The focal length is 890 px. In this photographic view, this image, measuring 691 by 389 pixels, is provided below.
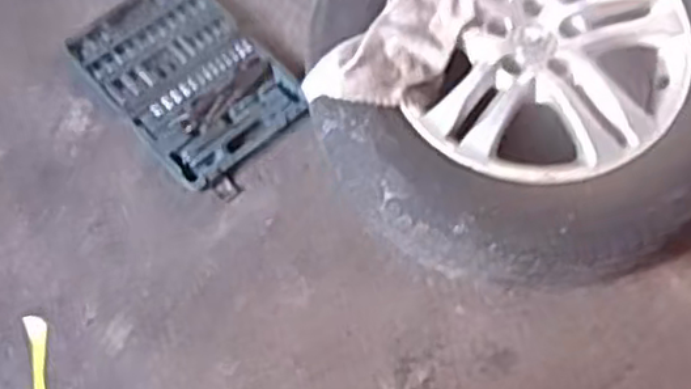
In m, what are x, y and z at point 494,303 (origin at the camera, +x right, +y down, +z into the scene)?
(0.237, 0.173, 1.461)

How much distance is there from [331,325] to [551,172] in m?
0.419

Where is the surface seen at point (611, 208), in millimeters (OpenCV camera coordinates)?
(377, 19, 1292)

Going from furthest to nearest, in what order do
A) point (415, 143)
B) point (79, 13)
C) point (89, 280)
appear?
1. point (79, 13)
2. point (89, 280)
3. point (415, 143)

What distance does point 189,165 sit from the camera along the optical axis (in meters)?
1.493

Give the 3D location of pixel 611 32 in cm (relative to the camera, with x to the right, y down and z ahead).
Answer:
(41.2, -25.3, 138.7)

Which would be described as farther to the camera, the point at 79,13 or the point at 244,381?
the point at 79,13

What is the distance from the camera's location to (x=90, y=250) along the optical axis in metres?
1.446

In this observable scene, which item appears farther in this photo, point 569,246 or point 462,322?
point 462,322

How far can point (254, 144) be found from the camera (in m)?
1.533

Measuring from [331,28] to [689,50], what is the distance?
1.785 feet

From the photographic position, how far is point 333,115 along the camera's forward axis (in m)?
1.354

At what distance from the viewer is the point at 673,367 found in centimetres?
145.1

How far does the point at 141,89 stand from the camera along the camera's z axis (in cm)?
154.9

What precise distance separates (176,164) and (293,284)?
0.286 metres

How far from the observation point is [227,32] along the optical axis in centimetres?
161.5

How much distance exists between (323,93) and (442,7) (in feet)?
0.777

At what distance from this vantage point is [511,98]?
1.359 m

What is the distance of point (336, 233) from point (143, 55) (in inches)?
18.94

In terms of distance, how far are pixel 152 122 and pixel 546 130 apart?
0.661 meters

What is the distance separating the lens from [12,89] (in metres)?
1.552

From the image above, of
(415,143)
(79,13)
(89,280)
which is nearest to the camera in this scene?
(415,143)

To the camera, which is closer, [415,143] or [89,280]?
[415,143]
